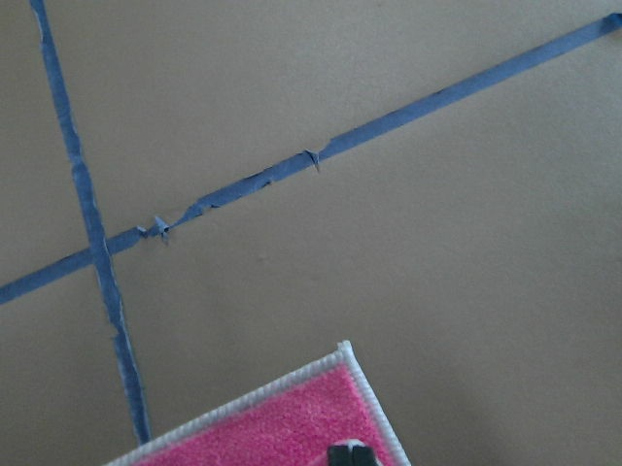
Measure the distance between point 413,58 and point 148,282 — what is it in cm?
19.2

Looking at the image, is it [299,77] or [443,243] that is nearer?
[443,243]

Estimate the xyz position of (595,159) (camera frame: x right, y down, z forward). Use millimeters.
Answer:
(141, -36, 223)

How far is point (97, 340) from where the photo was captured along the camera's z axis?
22.9 cm

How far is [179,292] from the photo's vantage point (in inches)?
9.08

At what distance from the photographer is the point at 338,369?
0.205 metres

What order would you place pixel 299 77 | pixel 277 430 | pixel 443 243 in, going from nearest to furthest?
1. pixel 277 430
2. pixel 443 243
3. pixel 299 77

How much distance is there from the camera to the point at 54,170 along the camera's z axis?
0.268 m

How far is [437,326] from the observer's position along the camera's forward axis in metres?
0.207

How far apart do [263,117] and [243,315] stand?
11.3cm

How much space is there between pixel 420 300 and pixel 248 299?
0.084m

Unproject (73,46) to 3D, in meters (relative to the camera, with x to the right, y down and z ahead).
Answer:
(-0.159, -0.124, 0.299)

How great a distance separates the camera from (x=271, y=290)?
224 millimetres

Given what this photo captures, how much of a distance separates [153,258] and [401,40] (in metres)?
0.188

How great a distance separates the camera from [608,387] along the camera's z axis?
189 millimetres

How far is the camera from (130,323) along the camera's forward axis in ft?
0.750

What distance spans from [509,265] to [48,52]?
315 mm

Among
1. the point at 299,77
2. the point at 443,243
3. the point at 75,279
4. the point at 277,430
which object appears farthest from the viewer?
the point at 299,77

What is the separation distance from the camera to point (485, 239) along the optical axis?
0.218 metres

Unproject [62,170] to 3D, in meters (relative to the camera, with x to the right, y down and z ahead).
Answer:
(-0.148, -0.036, 0.267)

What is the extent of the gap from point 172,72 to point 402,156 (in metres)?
0.153

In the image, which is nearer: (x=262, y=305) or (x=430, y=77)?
(x=262, y=305)

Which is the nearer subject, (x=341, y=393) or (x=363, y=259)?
(x=341, y=393)
